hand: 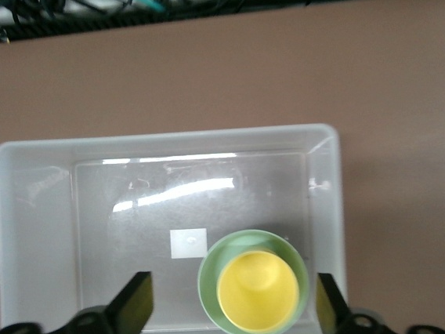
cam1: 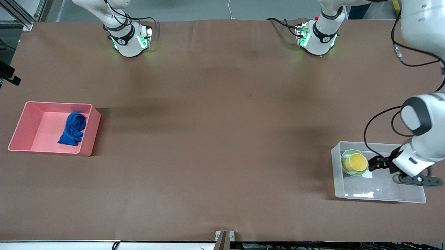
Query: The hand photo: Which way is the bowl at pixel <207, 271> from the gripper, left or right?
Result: left
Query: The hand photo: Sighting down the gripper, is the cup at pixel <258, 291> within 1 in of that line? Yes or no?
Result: no
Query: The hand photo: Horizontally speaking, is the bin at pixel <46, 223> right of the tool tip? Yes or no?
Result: no
